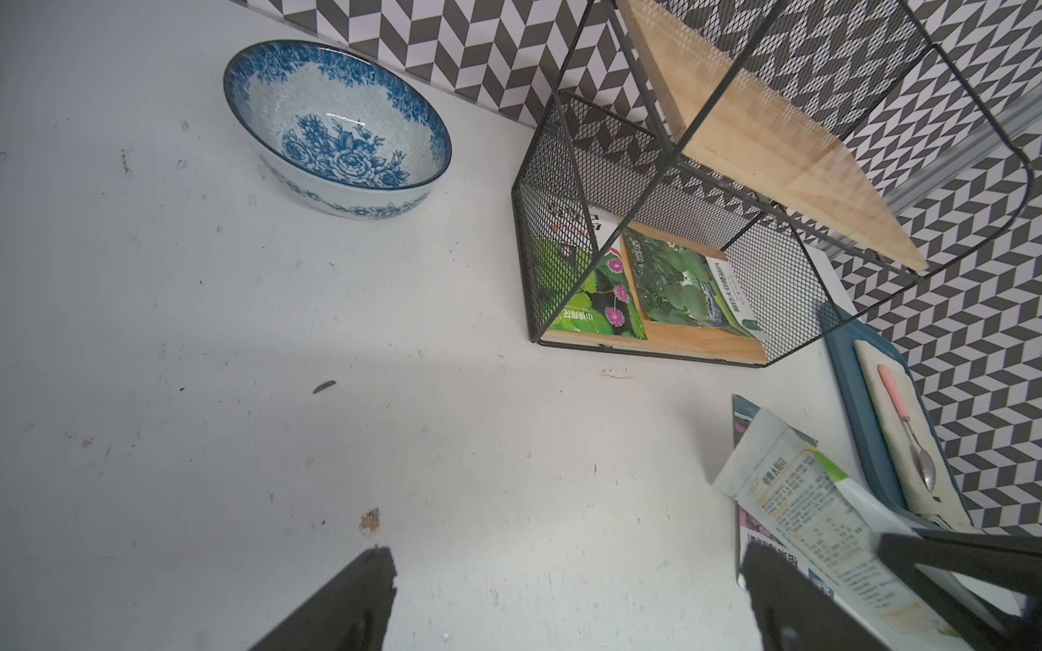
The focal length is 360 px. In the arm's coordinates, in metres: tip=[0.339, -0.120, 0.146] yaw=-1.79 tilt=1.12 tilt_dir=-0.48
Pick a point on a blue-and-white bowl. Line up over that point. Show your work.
Blue-and-white bowl: pixel (345, 129)
Where the gripper would land: (427, 570)
Gap right in the picture ≈ -0.107 m
Gap up in the picture ≈ 0.252 m
Picture right, in the arm's axes = (cos(yaw), sin(yaw)) = (cos(-1.79), sin(-1.79)) = (-0.217, -0.976)
Picture up, in the arm's axes = (-sin(yaw), cos(yaw)) = (0.976, -0.217)
Move = gap right × picture right + gap up × picture up = -0.107 × (-0.217, -0.976) + 0.252 × (0.976, -0.217) = (0.269, 0.050) m
Goal = tip + move = (0.339, -0.120) + (0.269, 0.050) = (0.608, -0.070) m
Length of the move = √(0.269² + 0.050²) = 0.274 m
Lined up before the move (within 0.02 m)? 0.274 ≥ 0.02, so no
